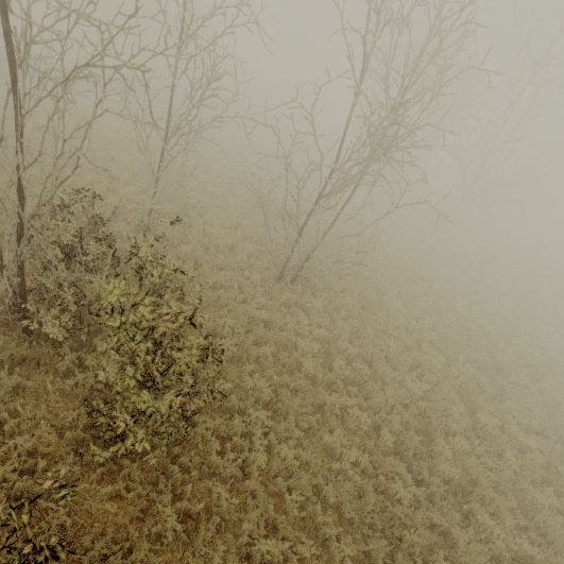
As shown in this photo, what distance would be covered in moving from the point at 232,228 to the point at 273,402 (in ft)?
26.4

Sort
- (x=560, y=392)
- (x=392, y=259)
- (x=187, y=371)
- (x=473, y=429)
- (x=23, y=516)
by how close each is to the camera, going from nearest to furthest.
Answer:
(x=23, y=516)
(x=187, y=371)
(x=473, y=429)
(x=560, y=392)
(x=392, y=259)

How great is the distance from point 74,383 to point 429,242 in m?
21.2

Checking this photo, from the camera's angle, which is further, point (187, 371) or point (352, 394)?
point (352, 394)

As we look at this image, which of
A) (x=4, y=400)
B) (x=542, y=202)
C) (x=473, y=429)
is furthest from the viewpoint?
(x=542, y=202)

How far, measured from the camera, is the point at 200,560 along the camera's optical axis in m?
5.48

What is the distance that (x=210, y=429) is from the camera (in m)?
7.52

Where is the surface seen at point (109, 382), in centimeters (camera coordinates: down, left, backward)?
(165, 286, -567)

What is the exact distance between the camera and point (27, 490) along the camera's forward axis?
17.7 ft

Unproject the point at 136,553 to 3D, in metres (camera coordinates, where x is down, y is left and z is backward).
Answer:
(3.88, 2.10, -5.09)

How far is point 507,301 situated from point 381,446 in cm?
1511

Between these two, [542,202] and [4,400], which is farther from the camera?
[542,202]

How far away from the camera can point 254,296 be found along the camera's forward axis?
11.3 metres

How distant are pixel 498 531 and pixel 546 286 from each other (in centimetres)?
2233

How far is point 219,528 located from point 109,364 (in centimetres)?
393

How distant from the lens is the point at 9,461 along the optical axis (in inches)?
208

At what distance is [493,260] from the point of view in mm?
24292

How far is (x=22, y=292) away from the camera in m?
6.41

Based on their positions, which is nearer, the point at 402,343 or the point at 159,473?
the point at 159,473

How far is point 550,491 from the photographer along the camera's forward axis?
975 cm

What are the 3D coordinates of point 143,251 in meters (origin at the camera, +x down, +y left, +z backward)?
(-0.47, 2.05, -4.95)

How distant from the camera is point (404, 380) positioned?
36.2ft
